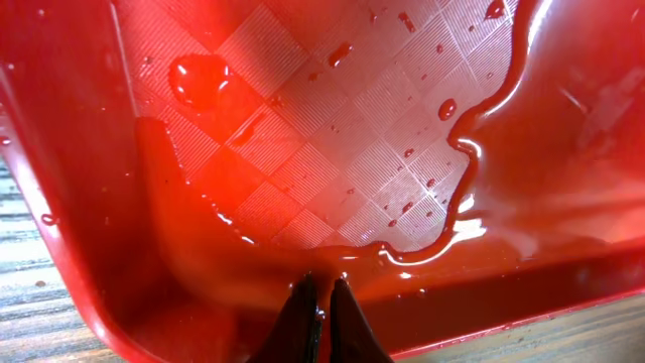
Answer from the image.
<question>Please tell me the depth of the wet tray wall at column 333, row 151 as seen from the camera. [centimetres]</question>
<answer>8.9</answer>
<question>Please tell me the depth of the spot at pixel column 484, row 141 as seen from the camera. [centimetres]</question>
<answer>10.0</answer>
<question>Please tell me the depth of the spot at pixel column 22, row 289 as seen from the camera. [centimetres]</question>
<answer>7.1</answer>
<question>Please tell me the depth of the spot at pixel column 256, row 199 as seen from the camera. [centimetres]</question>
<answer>9.0</answer>
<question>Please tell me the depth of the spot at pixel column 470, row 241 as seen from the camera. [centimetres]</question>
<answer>11.9</answer>
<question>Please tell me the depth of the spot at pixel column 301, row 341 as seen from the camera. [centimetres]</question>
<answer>6.3</answer>
